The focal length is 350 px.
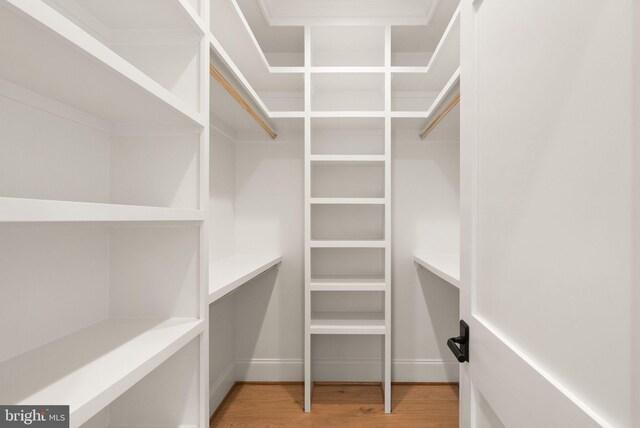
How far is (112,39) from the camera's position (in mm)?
1007

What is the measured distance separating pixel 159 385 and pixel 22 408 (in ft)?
1.56

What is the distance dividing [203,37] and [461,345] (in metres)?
1.12

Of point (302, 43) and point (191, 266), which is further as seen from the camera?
point (302, 43)

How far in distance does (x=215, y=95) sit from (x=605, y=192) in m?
1.53

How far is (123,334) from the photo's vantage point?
2.94ft

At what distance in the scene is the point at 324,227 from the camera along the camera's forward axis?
93.0 inches

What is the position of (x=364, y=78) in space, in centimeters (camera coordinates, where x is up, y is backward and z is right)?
(82, -209, 27)

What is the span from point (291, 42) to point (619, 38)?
214cm

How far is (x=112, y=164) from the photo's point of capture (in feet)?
3.34

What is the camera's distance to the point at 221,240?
213 centimetres

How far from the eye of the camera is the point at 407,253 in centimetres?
236

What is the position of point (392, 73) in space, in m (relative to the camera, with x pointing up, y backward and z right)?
(0.83, -2.05, 0.43)

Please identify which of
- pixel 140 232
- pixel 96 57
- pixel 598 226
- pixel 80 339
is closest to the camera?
pixel 598 226

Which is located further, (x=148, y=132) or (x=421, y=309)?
(x=421, y=309)

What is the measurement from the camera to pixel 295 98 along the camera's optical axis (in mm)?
2357

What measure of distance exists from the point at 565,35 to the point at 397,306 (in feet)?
6.82

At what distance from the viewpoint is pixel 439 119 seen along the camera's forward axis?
6.19 ft

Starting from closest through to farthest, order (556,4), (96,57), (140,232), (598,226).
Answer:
(598,226) < (556,4) < (96,57) < (140,232)

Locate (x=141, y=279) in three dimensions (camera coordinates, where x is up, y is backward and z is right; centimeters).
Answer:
(-19, -102, -53)

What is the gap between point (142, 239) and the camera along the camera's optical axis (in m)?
1.02

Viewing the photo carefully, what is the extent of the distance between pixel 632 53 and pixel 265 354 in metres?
2.40
